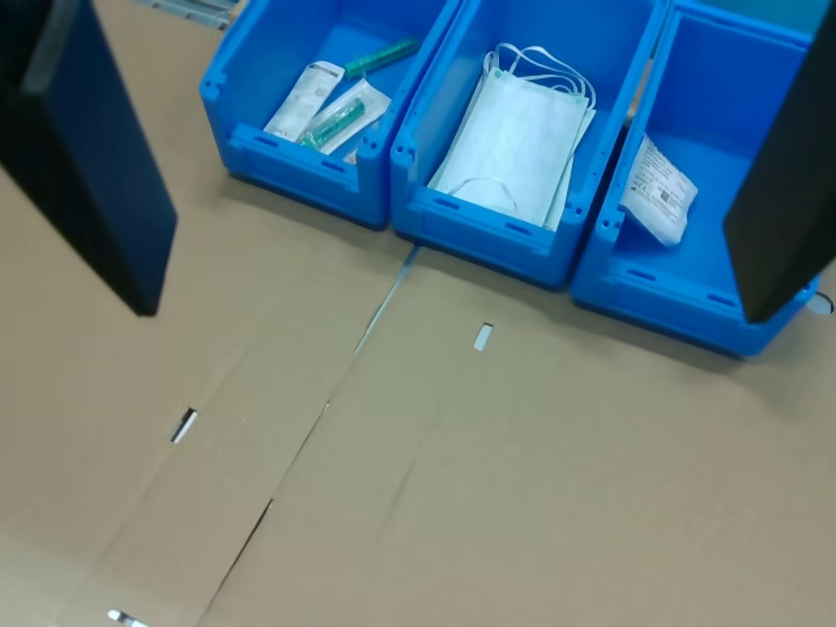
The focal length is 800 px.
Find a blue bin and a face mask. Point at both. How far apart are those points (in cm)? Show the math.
Blue bin: at (280, 35), depth ≈ 68.9 cm
Face mask: at (506, 163), depth ≈ 69.3 cm
Gap in the image plane ≈ 22.0 cm
Depth gap = 69.3 − 68.9 = 0.4 cm
Total distance = √(gap in the image plane² + depth gap²) = √(22.0² + 0.4²) = 22.0 cm
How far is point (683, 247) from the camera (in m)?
0.68
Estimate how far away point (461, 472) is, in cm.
55.1
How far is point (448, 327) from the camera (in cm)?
62.5
